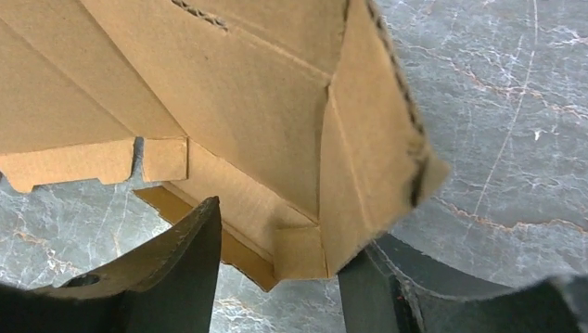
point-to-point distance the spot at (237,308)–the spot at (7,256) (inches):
5.0
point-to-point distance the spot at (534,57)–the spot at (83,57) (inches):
7.5
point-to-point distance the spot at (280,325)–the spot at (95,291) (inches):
5.2
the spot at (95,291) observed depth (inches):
2.5
